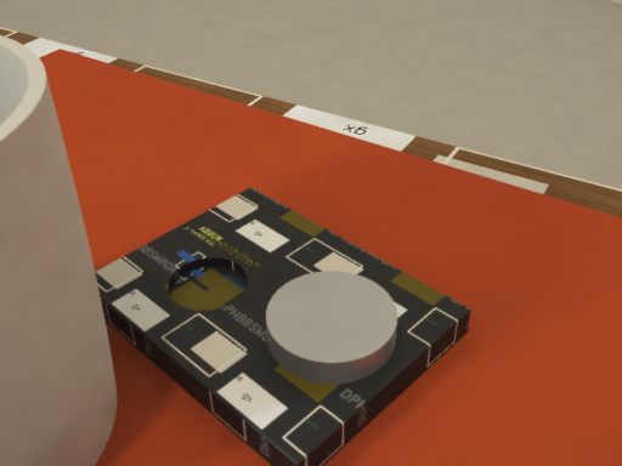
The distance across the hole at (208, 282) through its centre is 3 cm.
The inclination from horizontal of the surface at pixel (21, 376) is 88 deg.
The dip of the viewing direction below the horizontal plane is 37 deg.
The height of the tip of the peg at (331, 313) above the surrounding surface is 1 cm.
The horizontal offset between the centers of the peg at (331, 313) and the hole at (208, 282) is 5 cm.
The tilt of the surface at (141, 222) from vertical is 90 deg.
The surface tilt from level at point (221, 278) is 0 deg.
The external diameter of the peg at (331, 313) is 4 cm.
